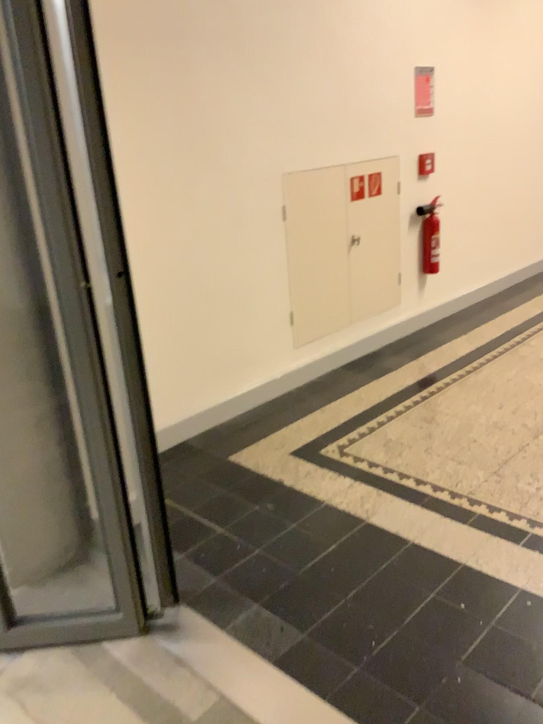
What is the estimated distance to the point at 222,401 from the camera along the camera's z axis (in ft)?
11.4

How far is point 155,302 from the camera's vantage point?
3005mm

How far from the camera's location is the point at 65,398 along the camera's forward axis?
1.77 metres

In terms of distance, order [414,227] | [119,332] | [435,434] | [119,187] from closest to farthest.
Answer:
1. [119,332]
2. [119,187]
3. [435,434]
4. [414,227]

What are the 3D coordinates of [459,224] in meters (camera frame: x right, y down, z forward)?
(1.43, -1.05, 4.89)

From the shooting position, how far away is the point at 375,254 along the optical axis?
424 cm

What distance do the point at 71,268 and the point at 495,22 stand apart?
4315 millimetres

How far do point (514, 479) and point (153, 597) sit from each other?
150 centimetres

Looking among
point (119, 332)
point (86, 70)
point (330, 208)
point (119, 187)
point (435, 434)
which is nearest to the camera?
point (119, 332)

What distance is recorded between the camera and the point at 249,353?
3.55 metres

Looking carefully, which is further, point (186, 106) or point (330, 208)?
point (330, 208)

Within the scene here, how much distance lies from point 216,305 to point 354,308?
47.4 inches

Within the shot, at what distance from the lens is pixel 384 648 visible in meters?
1.88

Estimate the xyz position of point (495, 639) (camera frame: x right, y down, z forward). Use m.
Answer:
(0.65, 0.80, 1.89)

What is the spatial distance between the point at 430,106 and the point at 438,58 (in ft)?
1.11

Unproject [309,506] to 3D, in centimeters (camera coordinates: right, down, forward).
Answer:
(15, 58, 261)

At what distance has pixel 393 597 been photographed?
2080 mm

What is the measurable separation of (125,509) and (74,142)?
1.05m

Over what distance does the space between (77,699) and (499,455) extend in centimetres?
193

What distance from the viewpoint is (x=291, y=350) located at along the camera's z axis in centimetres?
380

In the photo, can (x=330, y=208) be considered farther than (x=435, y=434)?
Yes

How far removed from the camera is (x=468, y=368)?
3.89 metres

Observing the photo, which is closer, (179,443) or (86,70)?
(86,70)
